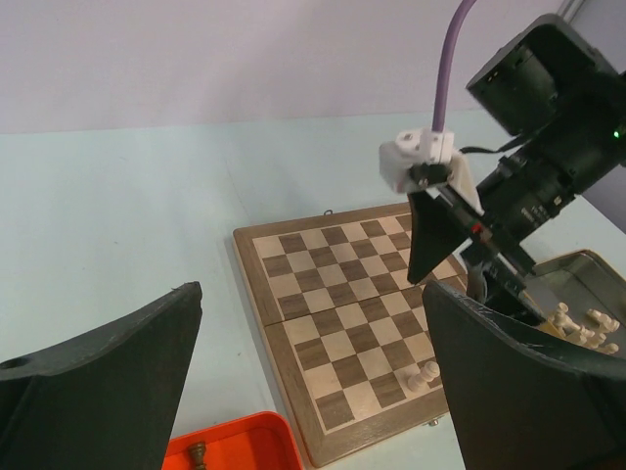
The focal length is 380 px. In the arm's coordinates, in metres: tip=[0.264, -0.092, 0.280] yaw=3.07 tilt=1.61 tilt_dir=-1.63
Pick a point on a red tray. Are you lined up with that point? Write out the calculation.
Red tray: at (257, 441)
Going straight down, the gripper lands at: (259, 451)
Error right in the image ≈ -0.003 m
Error up in the image ≈ 0.008 m
Image right, in the arm's axes = (cos(yaw), sin(yaw)) = (cos(3.07), sin(3.07)) = (-0.997, 0.072)
Image up, in the arm's axes = (-sin(yaw), cos(yaw)) = (-0.072, -0.997)
Move = error right × image right + error up × image up = -0.003 × (-0.997, 0.072) + 0.008 × (-0.072, -0.997) = (0.002, -0.008) m
Target = tip + move = (0.264, -0.092) + (0.002, -0.008) = (0.266, -0.100) m
Distance to move = √(0.002² + (-0.008)²) = 0.008 m
Lined up (within 0.02 m)? 0.008 < 0.02, so yes
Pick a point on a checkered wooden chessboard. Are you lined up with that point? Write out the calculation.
Checkered wooden chessboard: at (342, 318)
Going straight down, the gripper lands at: (259, 451)
Error right in the image ≈ 0.081 m
Error up in the image ≈ 0.134 m
Image right, in the arm's axes = (cos(yaw), sin(yaw)) = (cos(3.07), sin(3.07)) = (-0.997, 0.072)
Image up, in the arm's axes = (-sin(yaw), cos(yaw)) = (-0.072, -0.997)
Move = error right × image right + error up × image up = 0.081 × (-0.997, 0.072) + 0.134 × (-0.072, -0.997) = (-0.090, -0.128) m
Target = tip + move = (0.264, -0.092) + (-0.090, -0.128) = (0.174, -0.220) m
Distance to move = √((-0.090)² + (-0.128)²) = 0.156 m
Lined up (within 0.02 m)? 0.156 ≥ 0.02, so no
